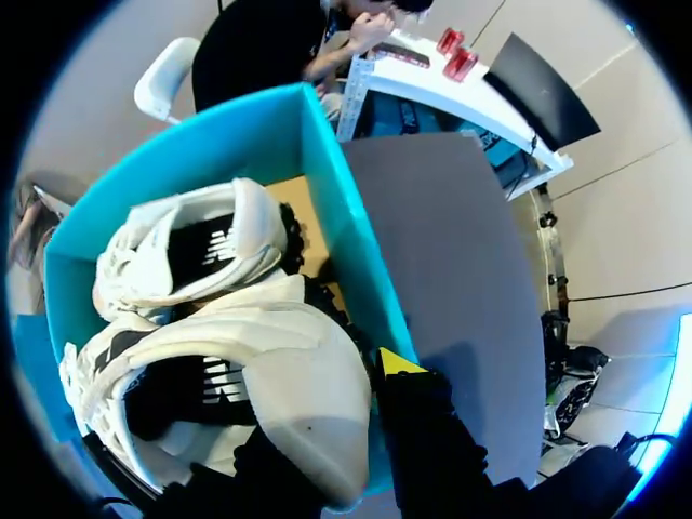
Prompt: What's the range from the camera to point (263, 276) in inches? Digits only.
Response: 7

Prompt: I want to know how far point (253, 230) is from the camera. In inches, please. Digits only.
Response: 5

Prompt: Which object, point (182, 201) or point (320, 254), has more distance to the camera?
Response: point (320, 254)

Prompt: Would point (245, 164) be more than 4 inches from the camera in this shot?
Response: yes

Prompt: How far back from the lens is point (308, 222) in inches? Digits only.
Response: 10

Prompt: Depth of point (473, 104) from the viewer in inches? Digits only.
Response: 17

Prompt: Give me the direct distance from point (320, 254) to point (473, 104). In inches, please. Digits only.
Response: 22

